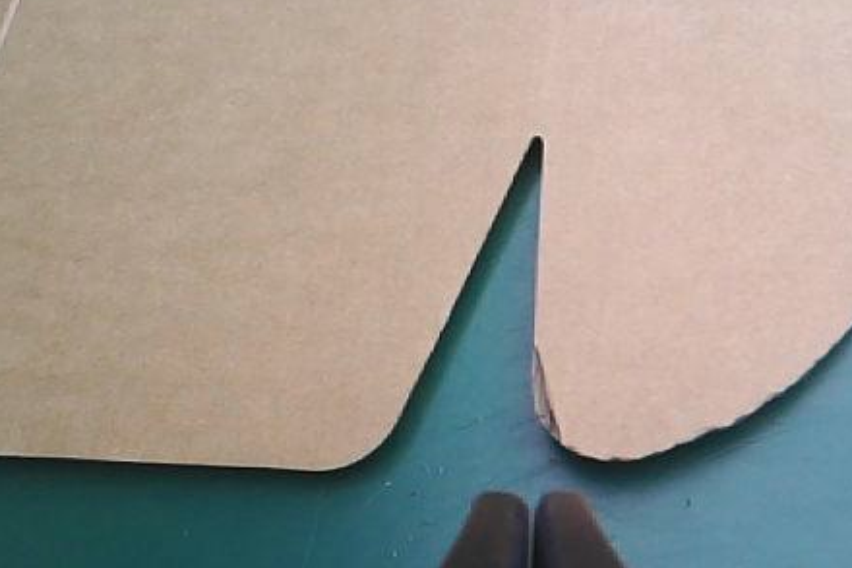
Question: What's the approach distance from the fingertips to the tapering notch seen at 516,297?
a. 10.5 in
b. 5.1 in
c. 2.5 in
d. 1.2 in
Answer: b. 5.1 in

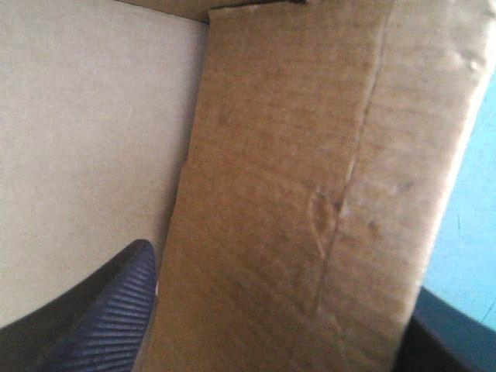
Question: What's the approach distance from the fingertips to the teal-green cover seen at 465,194?
a. 3.1 in
b. 6.5 in
c. 1.5 in
Answer: a. 3.1 in

